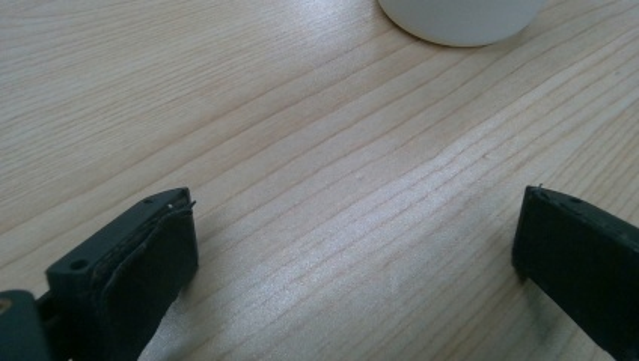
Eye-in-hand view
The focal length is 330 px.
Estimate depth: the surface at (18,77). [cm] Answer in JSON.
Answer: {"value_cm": 13.1}
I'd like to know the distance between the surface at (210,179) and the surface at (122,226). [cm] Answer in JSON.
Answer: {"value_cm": 4.8}
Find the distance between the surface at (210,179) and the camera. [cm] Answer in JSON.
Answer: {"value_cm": 11.2}
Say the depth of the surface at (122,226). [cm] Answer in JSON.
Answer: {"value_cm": 6.5}
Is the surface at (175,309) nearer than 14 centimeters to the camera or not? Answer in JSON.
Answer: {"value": true}
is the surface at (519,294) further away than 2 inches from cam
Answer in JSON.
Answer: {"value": true}
